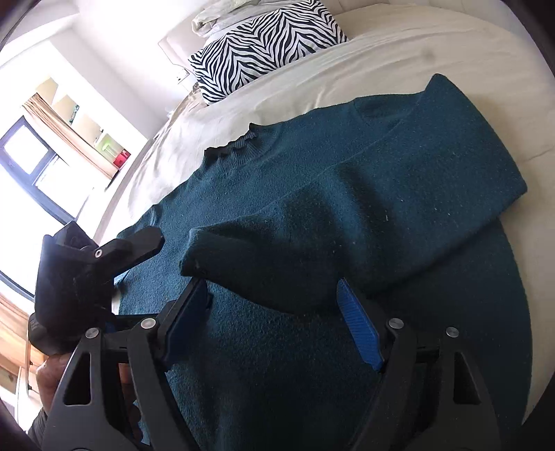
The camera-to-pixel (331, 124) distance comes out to 21.7 cm.
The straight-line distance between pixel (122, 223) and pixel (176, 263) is 35.1 cm.
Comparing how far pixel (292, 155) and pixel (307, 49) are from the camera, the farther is pixel (307, 49).
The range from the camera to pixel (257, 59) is 56.1 cm.
